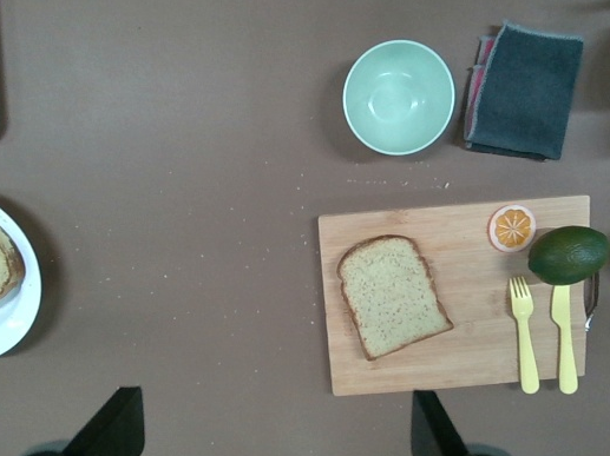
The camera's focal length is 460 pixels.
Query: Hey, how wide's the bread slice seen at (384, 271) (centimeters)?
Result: 10.7 centimeters or so.
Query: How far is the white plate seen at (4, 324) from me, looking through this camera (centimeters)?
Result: Somewhere near 57.5 centimeters.
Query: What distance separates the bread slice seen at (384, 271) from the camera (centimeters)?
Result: Its depth is about 54.4 centimeters.
